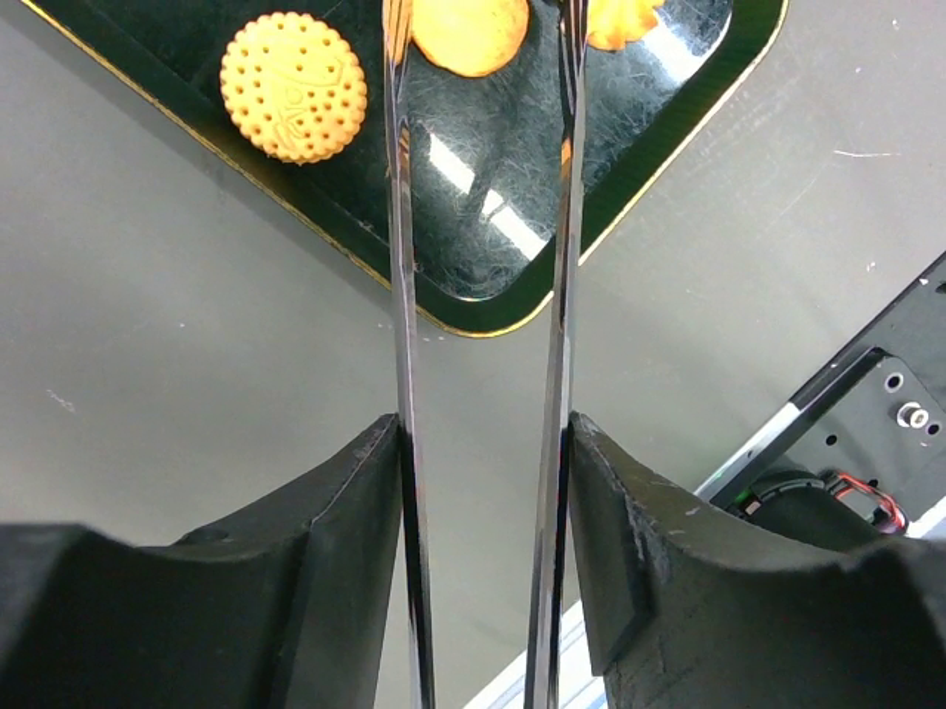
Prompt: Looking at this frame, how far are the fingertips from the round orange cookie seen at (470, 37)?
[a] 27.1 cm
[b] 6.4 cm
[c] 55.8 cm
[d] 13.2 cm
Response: d

